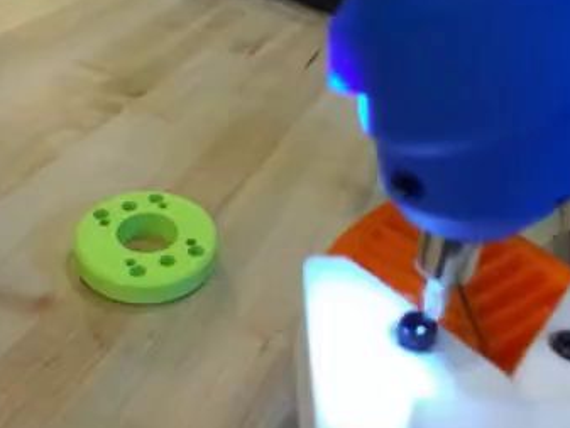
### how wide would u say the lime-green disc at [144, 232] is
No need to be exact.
That'd be about 8 centimeters.

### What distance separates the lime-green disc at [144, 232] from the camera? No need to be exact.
Roughly 41 centimeters.

